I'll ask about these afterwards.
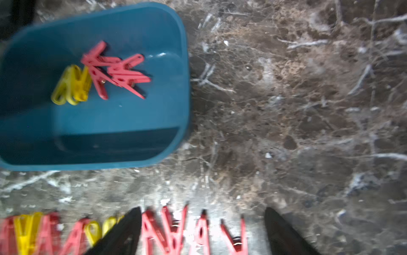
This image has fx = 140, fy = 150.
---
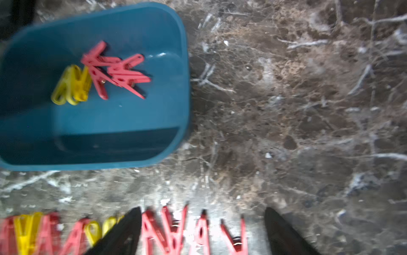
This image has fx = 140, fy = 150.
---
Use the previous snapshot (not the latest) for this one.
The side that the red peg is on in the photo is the left.
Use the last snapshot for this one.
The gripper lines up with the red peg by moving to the left.
